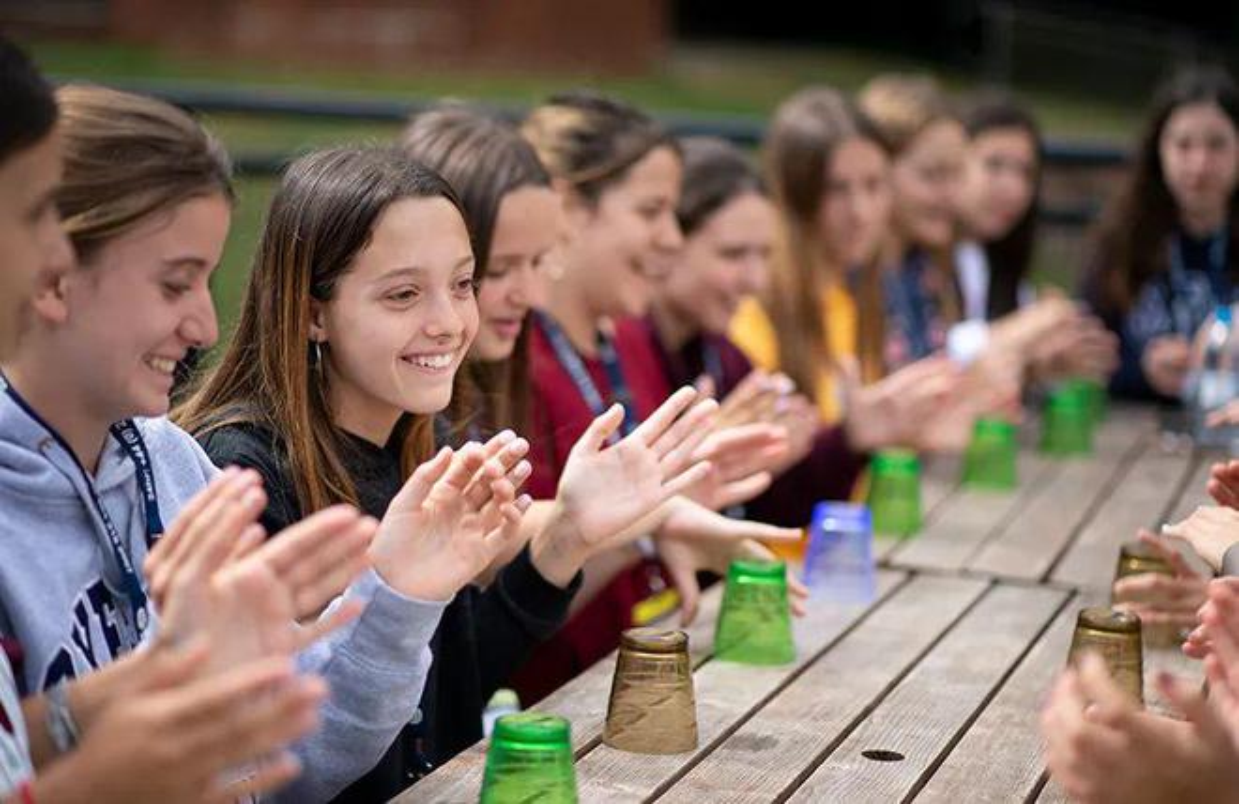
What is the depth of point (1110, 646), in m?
2.492
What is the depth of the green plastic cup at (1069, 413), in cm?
465.2
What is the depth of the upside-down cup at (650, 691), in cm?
228.7
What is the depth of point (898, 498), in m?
3.689
